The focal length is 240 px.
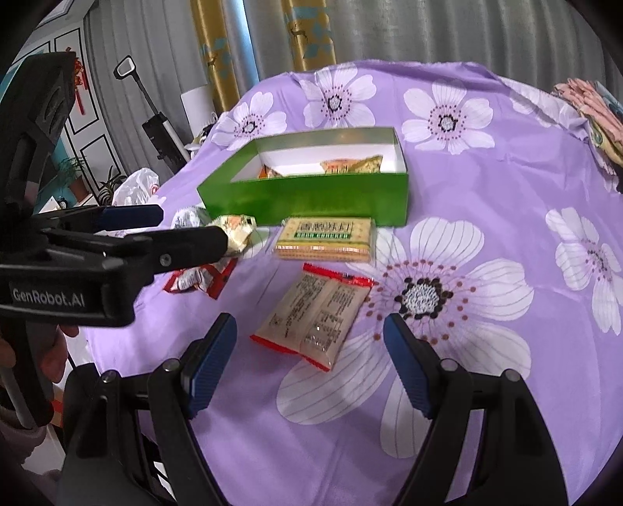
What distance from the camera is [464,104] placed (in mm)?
394

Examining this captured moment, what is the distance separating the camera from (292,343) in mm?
172

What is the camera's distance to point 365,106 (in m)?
0.52

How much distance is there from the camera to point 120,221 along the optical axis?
5.15 inches

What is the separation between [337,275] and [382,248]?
0.06 metres

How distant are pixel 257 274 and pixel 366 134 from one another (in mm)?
302

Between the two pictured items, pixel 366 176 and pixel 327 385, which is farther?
pixel 366 176

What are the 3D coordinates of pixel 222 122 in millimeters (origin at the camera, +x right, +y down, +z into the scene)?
(-291, -423, 646)

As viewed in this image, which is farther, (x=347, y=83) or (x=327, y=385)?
(x=347, y=83)

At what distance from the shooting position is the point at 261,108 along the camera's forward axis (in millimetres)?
639

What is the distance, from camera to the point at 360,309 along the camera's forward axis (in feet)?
0.64

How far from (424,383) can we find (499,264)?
0.21 m

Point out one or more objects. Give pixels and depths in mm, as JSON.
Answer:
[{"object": "red-edged snack packet", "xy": [315, 317], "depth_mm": 181}, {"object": "green box", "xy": [312, 195], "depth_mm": 263}]

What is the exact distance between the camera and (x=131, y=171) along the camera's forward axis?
173.9 centimetres

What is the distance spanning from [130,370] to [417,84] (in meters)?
0.74

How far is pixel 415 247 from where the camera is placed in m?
0.24

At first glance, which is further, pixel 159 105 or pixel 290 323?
pixel 159 105

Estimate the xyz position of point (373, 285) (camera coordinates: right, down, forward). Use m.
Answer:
(0.055, 0.028, 0.212)
